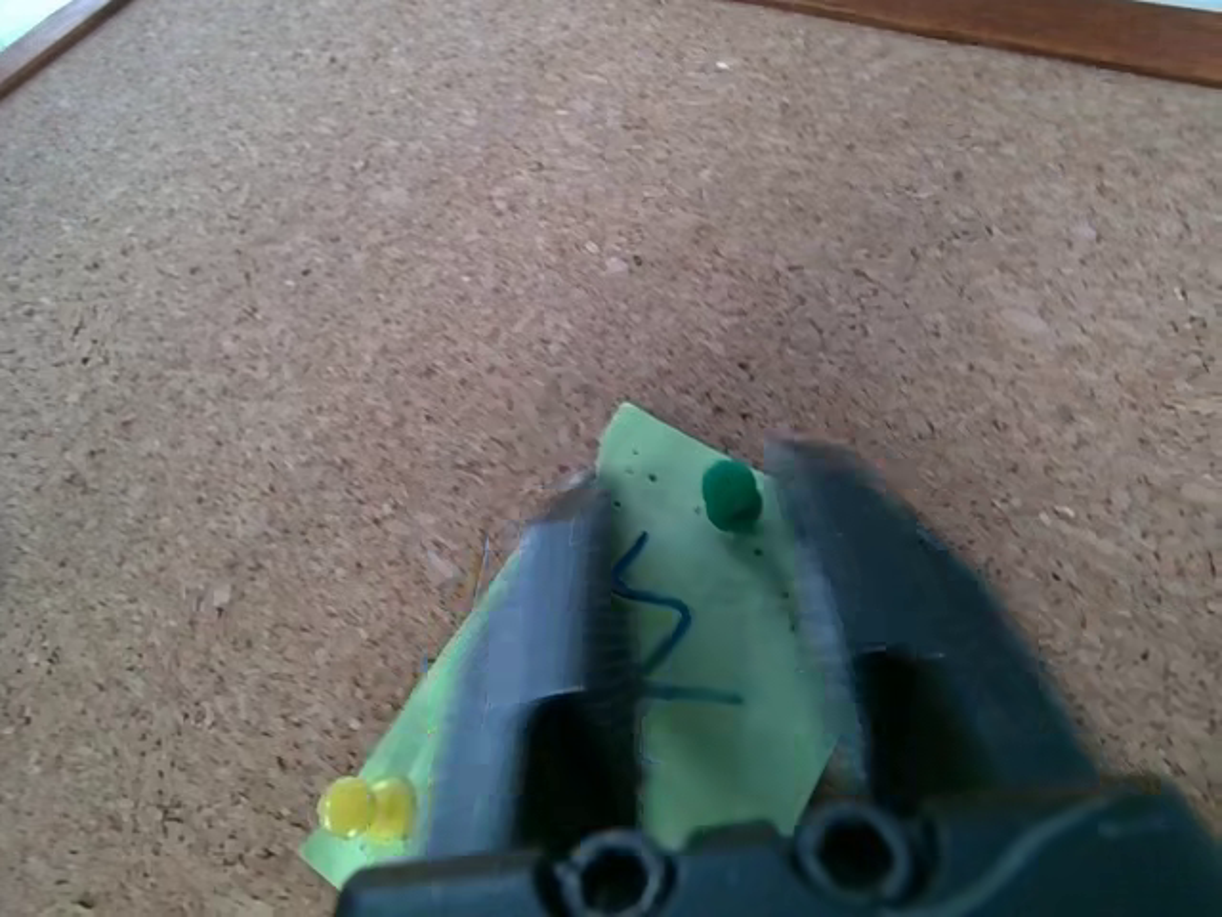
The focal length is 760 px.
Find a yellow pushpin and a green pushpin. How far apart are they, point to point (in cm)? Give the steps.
Yellow pushpin: at (367, 810), depth ≈ 9.2 cm
Green pushpin: at (728, 486), depth ≈ 10.5 cm
Difference in the image plane ≈ 6.1 cm
Depth difference = 10.5 − 9.2 = 1.3 cm
Distance = √(difference in the image plane² + depth difference²) = √(6.1² + 1.3²) = 6.2 cm
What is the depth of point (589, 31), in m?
0.177
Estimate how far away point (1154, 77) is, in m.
0.140
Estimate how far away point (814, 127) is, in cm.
14.8
